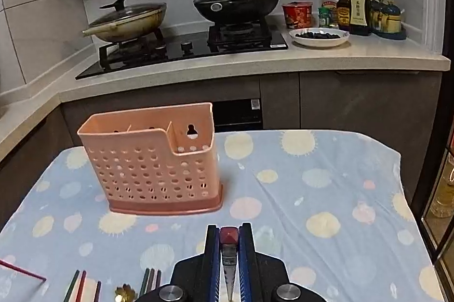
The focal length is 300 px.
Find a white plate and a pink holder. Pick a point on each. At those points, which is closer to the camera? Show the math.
White plate: pixel (320, 43), depth: about 84.0 cm
Pink holder: pixel (154, 158), depth: about 38.3 cm
Depths: 38.3 < 84.0
Answer: pink holder
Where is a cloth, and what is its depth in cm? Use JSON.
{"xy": [323, 204], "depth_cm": 41.9}
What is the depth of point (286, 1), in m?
1.21
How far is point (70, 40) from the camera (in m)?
1.15
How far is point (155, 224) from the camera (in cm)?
42.3
